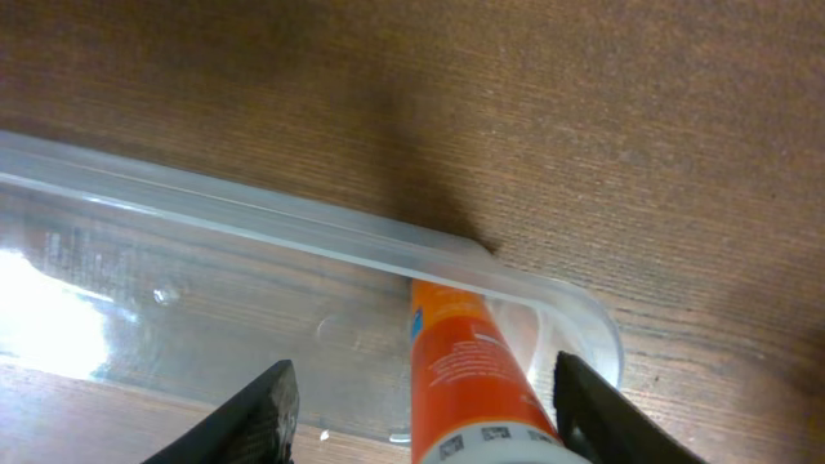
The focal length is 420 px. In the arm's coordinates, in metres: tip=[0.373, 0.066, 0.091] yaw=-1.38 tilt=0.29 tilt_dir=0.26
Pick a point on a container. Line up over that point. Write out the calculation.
Container: at (184, 277)
Where the gripper would land: (413, 279)
Offset right in the image: about -0.110 m
Offset up in the image: about -0.003 m
Image right, in the arm's axes = (cos(yaw), sin(yaw)) = (cos(-1.38), sin(-1.38)) = (0.190, -0.982)
Image up, in the arm's axes = (-sin(yaw), cos(yaw)) = (0.982, 0.190)
Move = offset right * image right + offset up * image up = -0.110 * (0.190, -0.982) + (-0.003) * (0.982, 0.190) = (-0.024, 0.107) m
New position = tip + move = (0.373, 0.066) + (-0.024, 0.107) = (0.349, 0.173) m
Length of the move = sqrt((-0.024)^2 + 0.107^2) = 0.110 m
Lined up already (within 0.02 m)? 0.110 >= 0.02, so no
